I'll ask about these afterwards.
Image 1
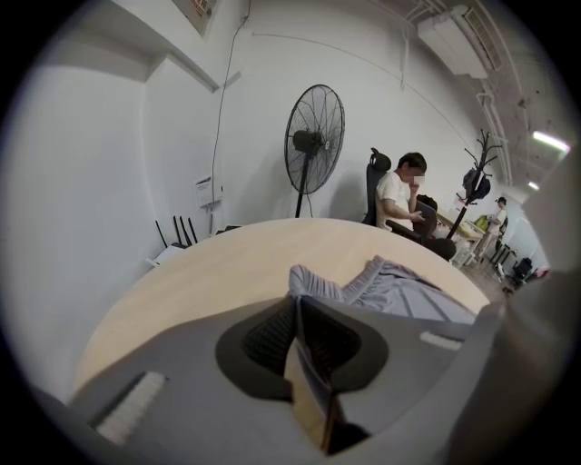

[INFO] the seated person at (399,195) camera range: 86.8 centimetres
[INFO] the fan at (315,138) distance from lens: 82.6 centimetres
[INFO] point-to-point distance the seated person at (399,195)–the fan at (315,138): 75.7 centimetres
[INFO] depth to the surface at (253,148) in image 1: 110.9 centimetres
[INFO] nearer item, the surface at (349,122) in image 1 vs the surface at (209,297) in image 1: the surface at (209,297) in image 1
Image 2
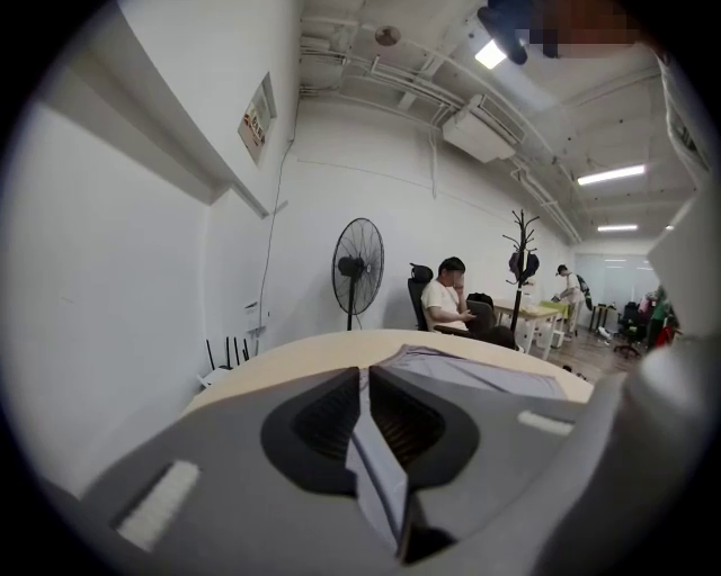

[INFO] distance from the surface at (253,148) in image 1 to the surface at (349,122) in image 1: 95.9 centimetres
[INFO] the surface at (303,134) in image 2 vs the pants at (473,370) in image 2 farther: the surface at (303,134) in image 2
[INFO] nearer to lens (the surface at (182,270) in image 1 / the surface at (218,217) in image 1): the surface at (182,270) in image 1
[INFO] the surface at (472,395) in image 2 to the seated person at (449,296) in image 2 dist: 146.3 centimetres
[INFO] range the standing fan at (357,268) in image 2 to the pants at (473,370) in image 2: 103.9 centimetres
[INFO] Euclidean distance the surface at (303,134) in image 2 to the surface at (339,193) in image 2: 82.2 centimetres
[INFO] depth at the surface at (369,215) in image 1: 100.4 centimetres
